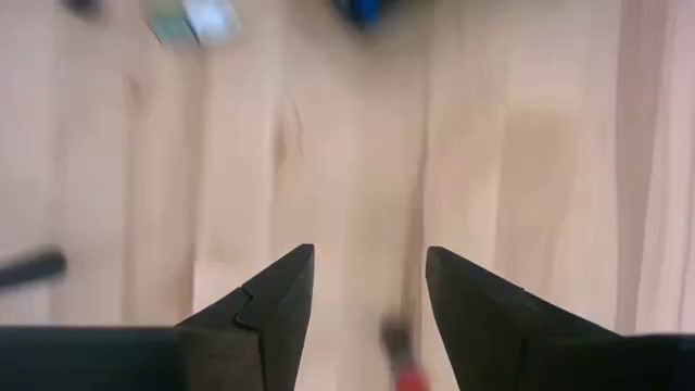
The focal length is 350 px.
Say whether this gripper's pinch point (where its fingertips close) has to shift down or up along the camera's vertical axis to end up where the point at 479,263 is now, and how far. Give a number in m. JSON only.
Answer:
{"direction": "down", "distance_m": 0.022}

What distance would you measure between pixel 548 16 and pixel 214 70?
0.671ft

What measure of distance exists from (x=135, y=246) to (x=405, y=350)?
18.1cm

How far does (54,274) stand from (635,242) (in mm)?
358

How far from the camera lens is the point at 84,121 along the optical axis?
0.214m

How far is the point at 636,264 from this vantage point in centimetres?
21.7

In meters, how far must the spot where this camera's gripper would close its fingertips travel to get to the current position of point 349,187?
0.109

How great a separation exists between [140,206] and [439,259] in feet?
0.640

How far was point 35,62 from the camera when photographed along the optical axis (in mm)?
213

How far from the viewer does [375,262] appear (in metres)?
0.217

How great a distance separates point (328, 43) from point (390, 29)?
38 millimetres

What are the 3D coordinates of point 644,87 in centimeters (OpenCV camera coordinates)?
(18.2, -6.7, 21.2)

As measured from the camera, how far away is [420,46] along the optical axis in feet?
0.693

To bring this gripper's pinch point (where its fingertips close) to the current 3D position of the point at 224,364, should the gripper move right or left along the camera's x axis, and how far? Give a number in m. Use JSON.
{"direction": "left", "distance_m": 0.026}

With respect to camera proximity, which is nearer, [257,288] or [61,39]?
[257,288]

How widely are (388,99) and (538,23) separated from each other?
10.1 cm

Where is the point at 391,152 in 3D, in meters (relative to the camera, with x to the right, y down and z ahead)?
(0.028, -0.028, 0.214)

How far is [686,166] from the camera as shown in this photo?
0.214m

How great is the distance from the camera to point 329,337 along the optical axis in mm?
219

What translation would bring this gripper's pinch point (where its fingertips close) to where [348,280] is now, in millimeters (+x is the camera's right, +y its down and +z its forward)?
(-9, 33, 109)

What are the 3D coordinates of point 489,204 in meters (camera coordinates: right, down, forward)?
(0.089, 0.004, 0.215)

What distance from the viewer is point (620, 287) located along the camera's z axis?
0.217 meters

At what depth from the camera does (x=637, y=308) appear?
218 mm

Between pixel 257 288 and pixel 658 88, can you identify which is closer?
pixel 257 288
